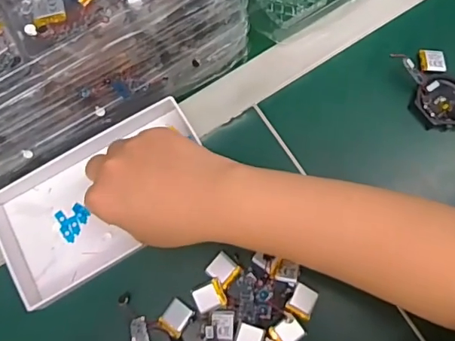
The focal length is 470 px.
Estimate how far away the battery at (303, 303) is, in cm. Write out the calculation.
Endpoints: (310, 288), (295, 316)
Real span ≈ 2.5 cm
Apparent span = sqrt((310 - 295)^2 + (316 - 288)^2) = 32 px
Depth = focal length * real span / apparent span = 470 * 2.5 / 32 = 36.7 cm
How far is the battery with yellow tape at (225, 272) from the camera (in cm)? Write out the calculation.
Endpoints: (211, 261), (233, 281)
Real span ≈ 2.4 cm
Apparent span = sqrt((233 - 211)^2 + (281 - 261)^2) = 30 px
Depth = focal length * real span / apparent span = 470 * 2.4 / 30 = 37.6 cm
